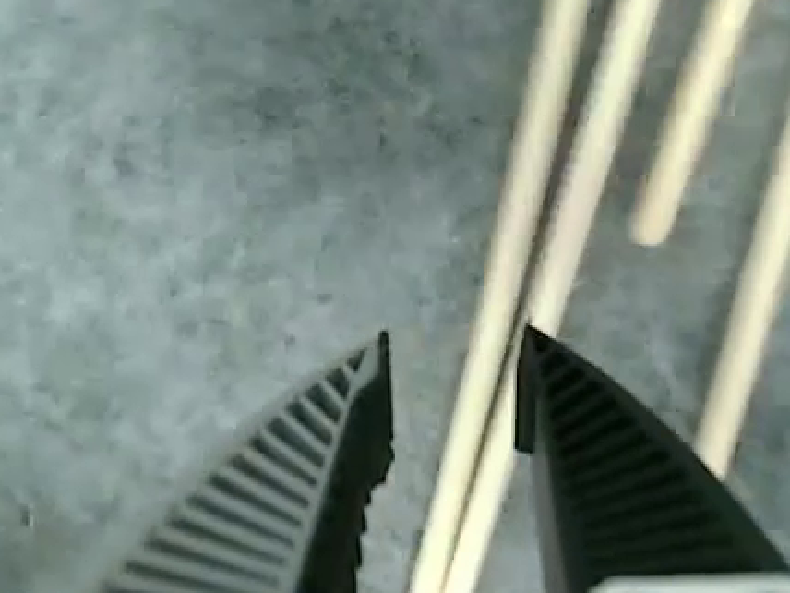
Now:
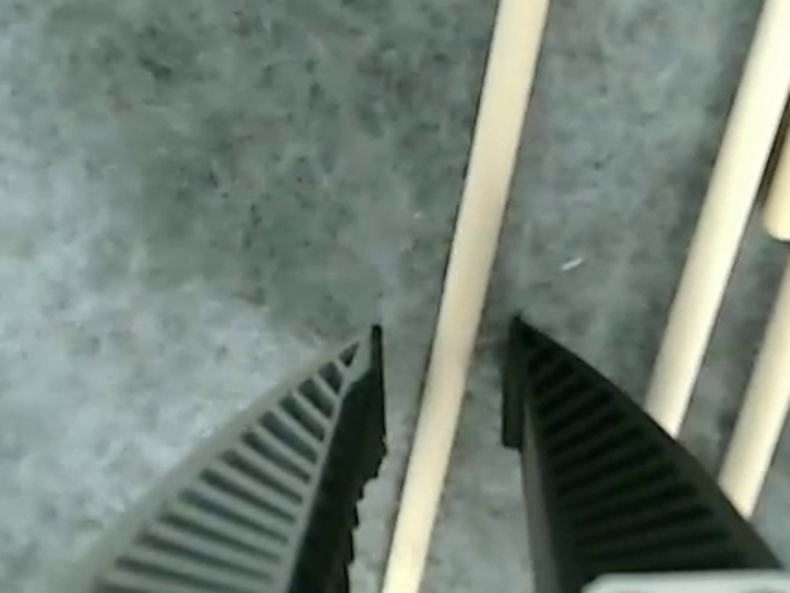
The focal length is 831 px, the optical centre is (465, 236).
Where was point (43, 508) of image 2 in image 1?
[131, 466]
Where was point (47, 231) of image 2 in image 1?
[171, 234]
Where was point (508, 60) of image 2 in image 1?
[530, 123]
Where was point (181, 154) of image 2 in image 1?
[280, 181]
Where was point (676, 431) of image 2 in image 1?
hidden
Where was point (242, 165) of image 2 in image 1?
[325, 192]
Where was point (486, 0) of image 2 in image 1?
[517, 80]
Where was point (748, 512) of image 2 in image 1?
hidden
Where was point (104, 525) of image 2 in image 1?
[179, 484]
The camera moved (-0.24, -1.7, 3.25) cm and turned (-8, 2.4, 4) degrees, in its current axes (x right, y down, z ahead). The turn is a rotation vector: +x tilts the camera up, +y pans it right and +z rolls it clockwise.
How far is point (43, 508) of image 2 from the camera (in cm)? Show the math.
Match in image 1: (131, 466)
Lens distortion: small
With the camera's turn undone = (131, 466) rotated by (8, -2.4, -4) degrees = (113, 371)
Parallax in y = 371 − 508 = -137 px
Pixels from centre = 371 − 236 = 135 px
Depth = (focal length × move down − pixels from centre × move ahead) ÷ parallax = (831 × (-1.7) − 135 × 3.25) ÷ (-137) = (-1412.7 − 438.75) ÷ (-137) = -1851.45 ÷ (-137) = 13.5 cm
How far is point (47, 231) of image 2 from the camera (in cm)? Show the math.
Match in image 1: (171, 234)
Lens distortion: small
With the camera's turn undone = (171, 234) rotated by (8, -2.4, -4) degrees = (125, 139)
Parallax in y = 139 − 231 = -92 px
Pixels from centre = 139 − 236 = -97 px
Depth = (focal length × move down − pixels from centre × move ahead) ÷ parallax = (831 × (-1.7) − (-97) × 3.25) ÷ (-92) = (-1412.7 − (-315.25)) ÷ (-92) = -1097.45 ÷ (-92) = 11.9 cm
